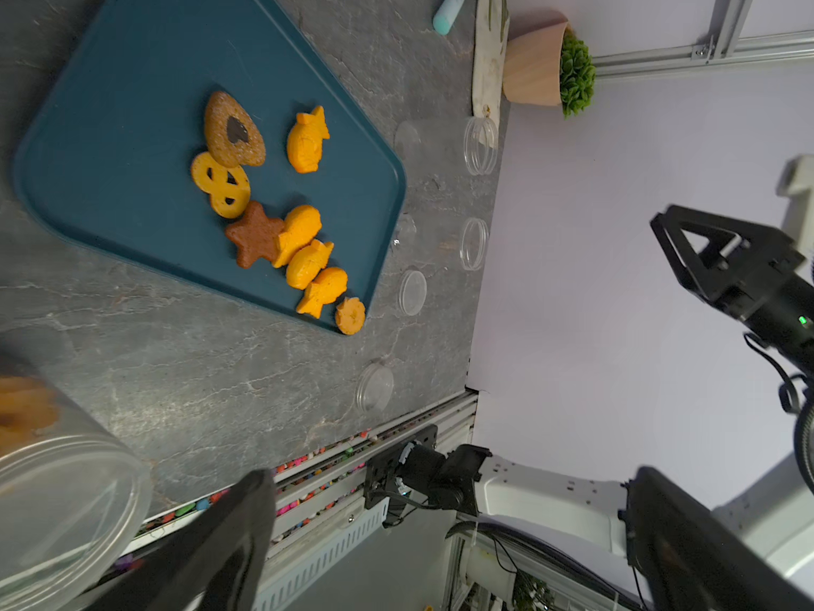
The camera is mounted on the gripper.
> Suppose the potted plant at pixel 548,66 is pushed on its left side, camera view. Does it slide toward the brown star at pixel 253,232? Return JSON.
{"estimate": "no"}
> Of the statements the round cookie at pixel 235,143 is nearer or the potted plant at pixel 548,66 is nearer, regarding closeness to the lens, which one holds? Return JSON.
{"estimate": "the round cookie is nearer"}
> If a short strip of tape had to go all the way around its width, which is it less likely to reach around, the round cookie at pixel 235,143 or the potted plant at pixel 548,66? Return JSON.
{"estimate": "the potted plant"}
> In the camera image, which way should you not move to go from the brown star at pixel 253,232 toward the potted plant at pixel 548,66, left or right? Return JSON.
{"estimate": "left"}
> Which should you avoid if you want the larger object, the potted plant at pixel 548,66 or the round cookie at pixel 235,143? Return JSON.
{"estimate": "the round cookie"}
